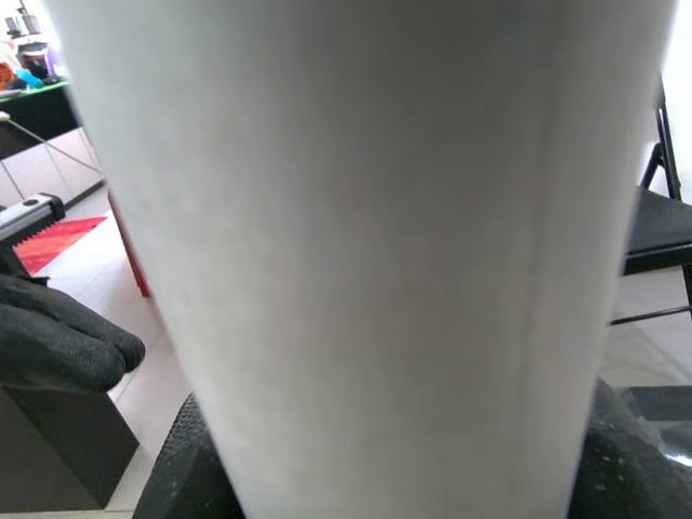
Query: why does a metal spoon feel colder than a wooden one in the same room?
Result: metal conducts heat away from your hand faster than wood does.
Query: Which is further off, the leg at <368, 237> or the surface at <43, 327>?
Result: surface at <43, 327>
Query: Looking at this photo, what's the depth of the surface at <531, 79> in millimeters? Leave out the unit.
Result: 40
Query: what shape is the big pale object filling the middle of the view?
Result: like a tapered cylinder, narrower at the bottom
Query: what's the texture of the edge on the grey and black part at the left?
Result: a row of small ridges, like teeth
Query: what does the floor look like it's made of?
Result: light-coloured tiles
